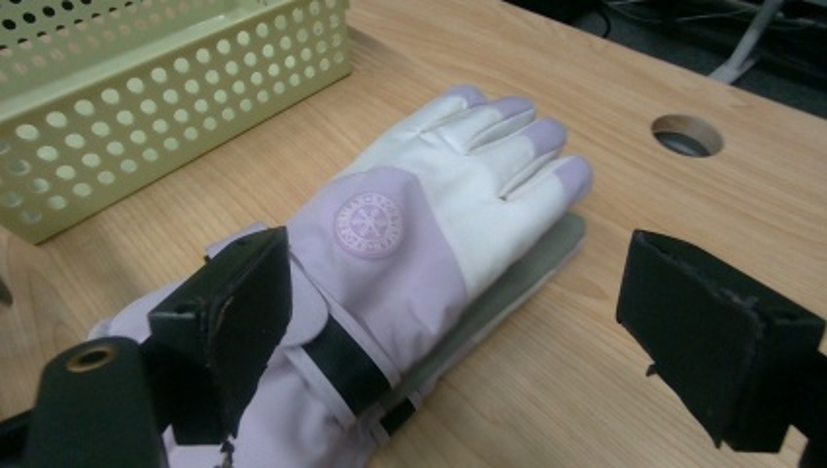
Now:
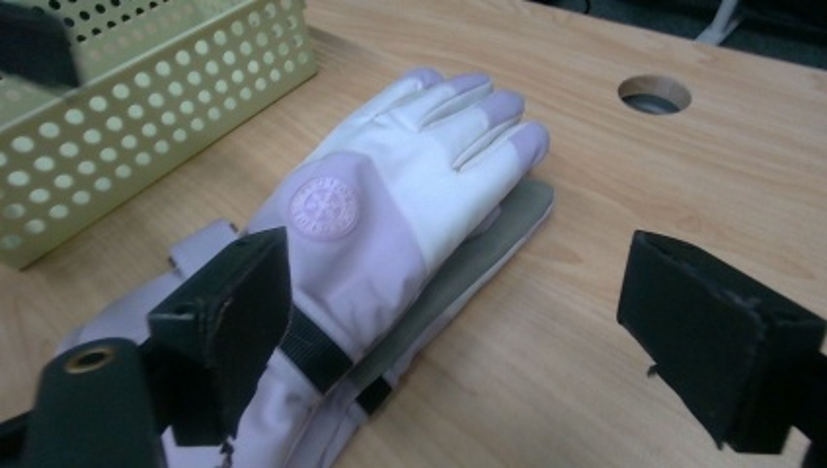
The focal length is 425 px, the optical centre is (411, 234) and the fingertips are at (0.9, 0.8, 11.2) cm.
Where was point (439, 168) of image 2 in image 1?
[486, 195]
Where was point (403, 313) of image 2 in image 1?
[440, 340]
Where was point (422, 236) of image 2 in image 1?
[465, 265]
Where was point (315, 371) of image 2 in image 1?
[351, 392]
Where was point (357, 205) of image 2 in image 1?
[403, 225]
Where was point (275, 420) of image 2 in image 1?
[312, 441]
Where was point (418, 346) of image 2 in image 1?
[443, 370]
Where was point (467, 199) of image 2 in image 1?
[512, 231]
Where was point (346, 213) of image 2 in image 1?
[391, 232]
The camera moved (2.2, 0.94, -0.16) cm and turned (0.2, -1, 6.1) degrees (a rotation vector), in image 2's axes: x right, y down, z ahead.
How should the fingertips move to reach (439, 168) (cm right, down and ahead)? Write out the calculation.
Match in image 1: (486, 195)
Lens distortion: small
Corrected for the turn = (486, 195) rotated by (-0.2, 1, -6.1) degrees = (489, 188)
Disparity in x = 489 − 439 = 50 px
Pixels from centre = 489 − 411 = 78 px
Depth = (focal length × move right − pixels from centre × move ahead) / disparity = (425 × 2.2 − 78 × (-0.16)) / 50 = (935 − (-12.48)) / 50 = 947.48 / 50 = 18.9 cm
Right of the camera = (x − centre x) × depth / focal length = (439 − 411) × 18.9 / 425 = 1.2 cm
Down from the camera = (y − centre y) × depth / focal length = (168 − 234) × 18.9 / 425 = -2.9 cm
Offset = (right, down, depth) − fingertips = (1.2, -2.9, 18.9) − (0.9, 0.8, 11.2) = (0.3, -3.7, 7.7) cm
Is that point where the fingertips would close? no
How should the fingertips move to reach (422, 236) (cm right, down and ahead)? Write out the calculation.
Match in image 1: (465, 265)
Lens distortion: small
Corrected for the turn = (465, 265) rotated by (-0.2, 1, -6.1) degrees = (476, 260)
Disparity in x = 476 − 422 = 54 px
Pixels from centre = 476 − 411 = 65 px
Depth = (focal length × move right − pixels from centre × move ahead) / disparity = (425 × 2.2 − 65 × (-0.16)) / 54 = (935 − (-10.4)) / 54 = 945.4 / 54 = 17.5 cm
Right of the camera = (x − centre x) × depth / focal length = (422 − 411) × 17.5 / 425 = 0.5 cm
Down from the camera = (y − centre y) × depth / focal length = (236 − 234) × 17.5 / 425 = 0.1 cm
Offset = (right, down, depth) − fingertips = (0.5, 0.1, 17.5) − (0.9, 0.8, 11.2) = (-0.4, -0.7, 6.3) cm
Is that point where the fingertips would close? no
